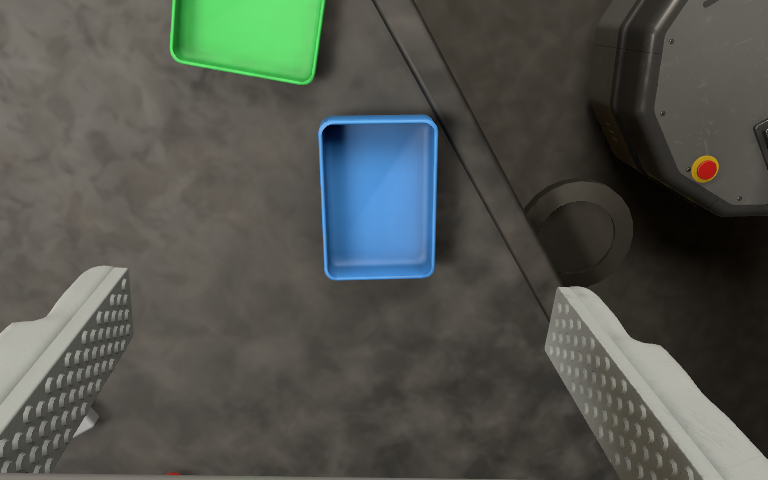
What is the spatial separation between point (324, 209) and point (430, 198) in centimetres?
8.6

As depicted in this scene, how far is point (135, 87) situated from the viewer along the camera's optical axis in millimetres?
465

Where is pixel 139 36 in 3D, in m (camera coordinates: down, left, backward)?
(-0.150, 0.181, -0.452)

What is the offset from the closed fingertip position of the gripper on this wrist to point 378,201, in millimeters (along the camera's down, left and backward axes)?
(-50, -5, -340)

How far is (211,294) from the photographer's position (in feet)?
1.734

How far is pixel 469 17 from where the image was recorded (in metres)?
1.197

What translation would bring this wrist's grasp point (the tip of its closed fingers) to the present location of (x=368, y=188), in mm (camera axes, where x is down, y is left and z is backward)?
(-61, 3, -336)

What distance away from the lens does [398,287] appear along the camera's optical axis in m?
0.535

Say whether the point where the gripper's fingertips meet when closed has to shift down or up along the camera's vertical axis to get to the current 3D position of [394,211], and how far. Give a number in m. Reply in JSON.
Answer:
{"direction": "up", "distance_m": 0.042}

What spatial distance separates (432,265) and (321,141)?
13.4 centimetres

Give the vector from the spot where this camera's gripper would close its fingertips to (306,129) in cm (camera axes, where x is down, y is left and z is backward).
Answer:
(-10.6, 5.1, -32.0)

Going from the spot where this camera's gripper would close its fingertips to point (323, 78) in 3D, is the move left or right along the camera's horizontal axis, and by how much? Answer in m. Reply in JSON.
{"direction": "left", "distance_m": 0.037}

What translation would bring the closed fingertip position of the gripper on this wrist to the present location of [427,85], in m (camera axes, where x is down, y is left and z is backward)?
(-0.137, -0.043, -0.307)

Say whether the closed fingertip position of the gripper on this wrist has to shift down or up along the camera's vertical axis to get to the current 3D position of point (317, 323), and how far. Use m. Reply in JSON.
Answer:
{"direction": "down", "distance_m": 0.055}

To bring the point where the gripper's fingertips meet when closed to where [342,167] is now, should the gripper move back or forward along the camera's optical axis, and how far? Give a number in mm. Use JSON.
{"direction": "forward", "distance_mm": 329}

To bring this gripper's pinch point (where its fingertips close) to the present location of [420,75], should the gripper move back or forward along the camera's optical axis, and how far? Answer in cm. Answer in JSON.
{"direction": "forward", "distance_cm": 30.5}

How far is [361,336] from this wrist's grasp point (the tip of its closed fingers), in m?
0.393

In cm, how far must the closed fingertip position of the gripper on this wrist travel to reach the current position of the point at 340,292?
37.3

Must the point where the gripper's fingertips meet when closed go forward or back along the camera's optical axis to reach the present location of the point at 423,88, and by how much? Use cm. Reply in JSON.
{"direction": "forward", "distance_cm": 30.9}

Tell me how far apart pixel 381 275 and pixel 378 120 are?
0.127 m
